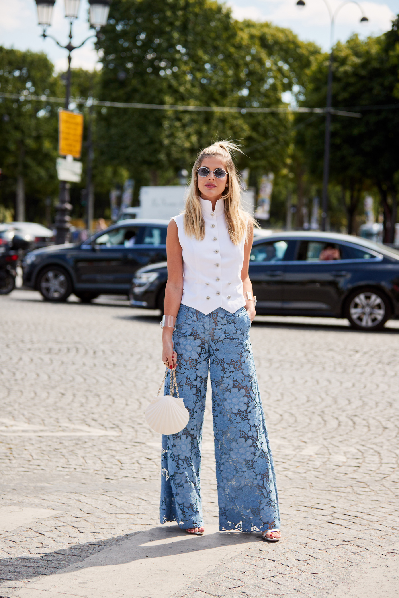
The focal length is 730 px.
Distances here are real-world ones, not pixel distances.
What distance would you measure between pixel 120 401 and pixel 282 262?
627 cm

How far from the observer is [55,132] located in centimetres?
5606

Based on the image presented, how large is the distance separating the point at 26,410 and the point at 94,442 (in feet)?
3.48

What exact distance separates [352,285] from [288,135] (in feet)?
102

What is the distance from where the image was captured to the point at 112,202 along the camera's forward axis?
202 ft

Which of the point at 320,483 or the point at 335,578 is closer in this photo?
the point at 335,578

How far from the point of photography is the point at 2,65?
175 ft

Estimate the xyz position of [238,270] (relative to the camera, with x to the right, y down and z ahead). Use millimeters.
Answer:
(190, -139, 3537)

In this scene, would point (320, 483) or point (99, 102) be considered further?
point (99, 102)

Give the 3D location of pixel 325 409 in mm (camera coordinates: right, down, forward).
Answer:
(1063, 931, 6164)

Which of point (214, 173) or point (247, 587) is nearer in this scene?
point (247, 587)

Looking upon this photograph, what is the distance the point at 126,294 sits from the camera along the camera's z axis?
48.0ft

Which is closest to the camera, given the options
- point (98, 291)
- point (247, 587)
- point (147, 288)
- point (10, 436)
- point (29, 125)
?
point (247, 587)

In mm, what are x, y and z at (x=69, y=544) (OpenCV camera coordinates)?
(-593, 1115, 3330)

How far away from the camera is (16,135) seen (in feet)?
174

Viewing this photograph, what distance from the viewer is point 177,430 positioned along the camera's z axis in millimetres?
3307

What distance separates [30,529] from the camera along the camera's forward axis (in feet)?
11.4

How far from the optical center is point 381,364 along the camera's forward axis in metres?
8.42

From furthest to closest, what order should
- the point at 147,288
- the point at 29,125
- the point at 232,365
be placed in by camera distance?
the point at 29,125, the point at 147,288, the point at 232,365

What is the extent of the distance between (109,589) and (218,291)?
138cm

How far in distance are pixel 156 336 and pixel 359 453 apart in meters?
5.66

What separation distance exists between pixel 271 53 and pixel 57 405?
42.0 meters

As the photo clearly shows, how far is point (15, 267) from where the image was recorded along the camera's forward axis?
17.0 m
